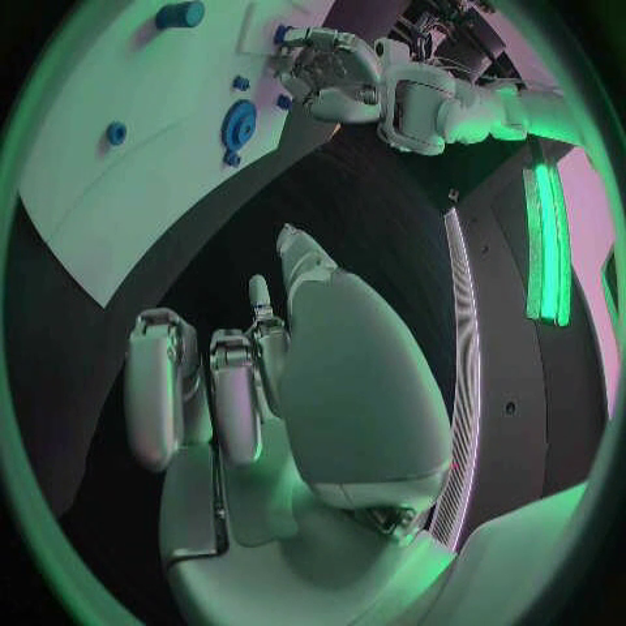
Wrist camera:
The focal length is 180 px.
**How much is the distance from the point at (x=334, y=194) to the point at (x=365, y=260), in cm? Digits only.**
45.6

**The gear at (x=239, y=127) or the point at (x=189, y=256): which one is farther away from the camera?**
point at (x=189, y=256)

**Relative to the camera, is the point at (x=238, y=128) nearer than the point at (x=432, y=205)?**
yep

**Along the viewing direction, how far away is the point at (x=365, y=260), in cm? Digits only.**
105.0

**So which is further, the point at (x=441, y=331) or the point at (x=458, y=298)?**
point at (x=458, y=298)

**How much distance separates the camera from the point at (x=334, y=194), in cm? Digits only.**
114.2

**How much is the distance from the gear at (x=239, y=127) to the point at (x=441, y=331), in cm? Digits only.**
153.8

**Compute the norm of the vector from the point at (x=458, y=298) to the point at (x=189, y=256). I need it in cm. Digits only.**
202.4

